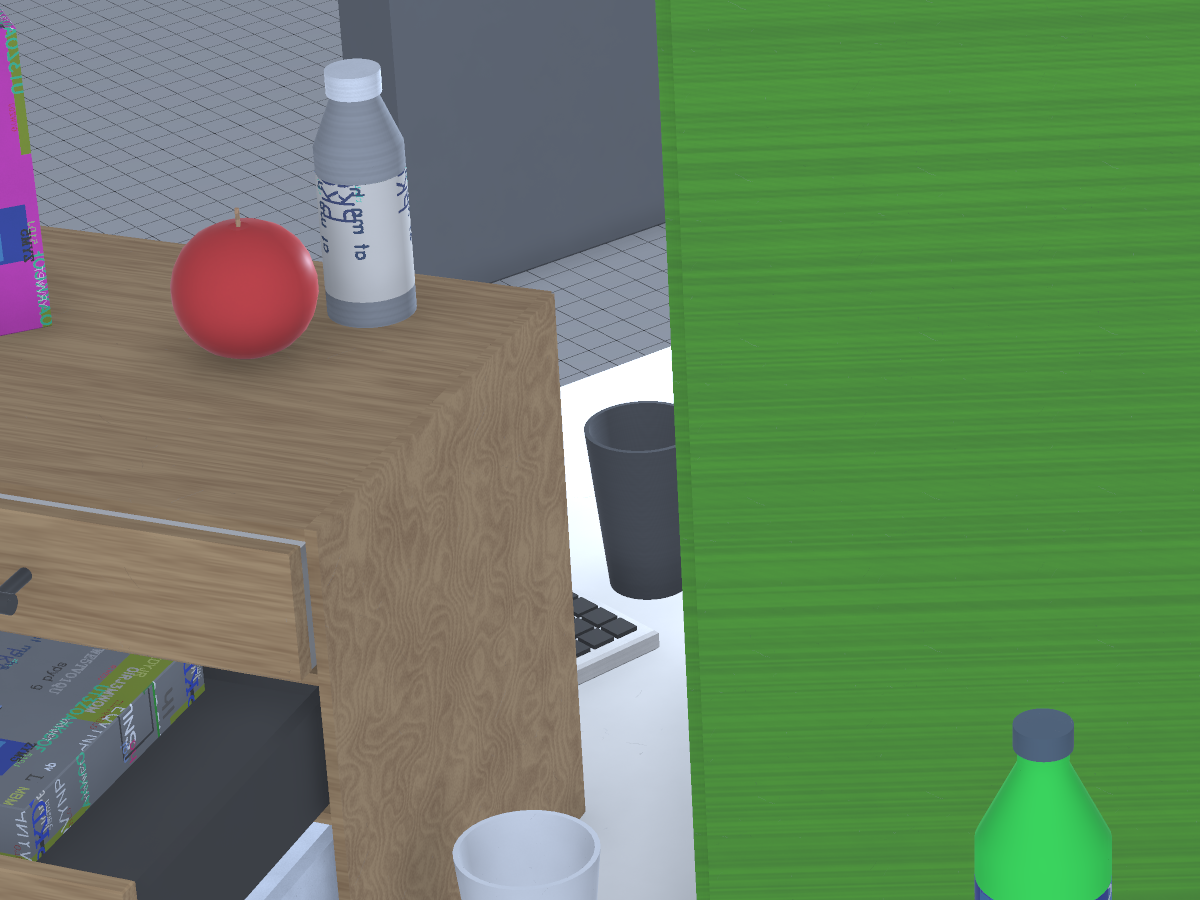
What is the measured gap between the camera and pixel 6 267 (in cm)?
211.6

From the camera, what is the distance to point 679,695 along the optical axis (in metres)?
2.407

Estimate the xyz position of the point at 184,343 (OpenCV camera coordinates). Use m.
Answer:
(-0.223, -0.057, 2.112)

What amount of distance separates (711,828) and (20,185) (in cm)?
50.4

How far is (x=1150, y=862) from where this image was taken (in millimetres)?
2097

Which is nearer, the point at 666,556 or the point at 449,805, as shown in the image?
the point at 449,805

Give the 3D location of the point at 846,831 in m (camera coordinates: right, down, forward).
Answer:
(0.131, 0.203, 2.094)

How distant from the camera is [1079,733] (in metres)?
2.063

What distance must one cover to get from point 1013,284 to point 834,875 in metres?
0.357

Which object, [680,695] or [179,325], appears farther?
[680,695]

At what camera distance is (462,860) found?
2061mm

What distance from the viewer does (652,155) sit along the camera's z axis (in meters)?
4.657

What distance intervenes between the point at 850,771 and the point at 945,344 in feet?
0.829

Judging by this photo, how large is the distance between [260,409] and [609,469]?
1.566 feet

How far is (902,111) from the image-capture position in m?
1.909

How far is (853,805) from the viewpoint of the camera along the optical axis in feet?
6.846

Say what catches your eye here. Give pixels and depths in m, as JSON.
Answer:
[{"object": "box", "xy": [75, 729], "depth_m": 2.000}, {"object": "bottle", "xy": [363, 201], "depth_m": 2.085}]

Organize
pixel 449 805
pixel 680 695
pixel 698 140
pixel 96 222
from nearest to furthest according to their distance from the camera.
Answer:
1. pixel 698 140
2. pixel 449 805
3. pixel 680 695
4. pixel 96 222
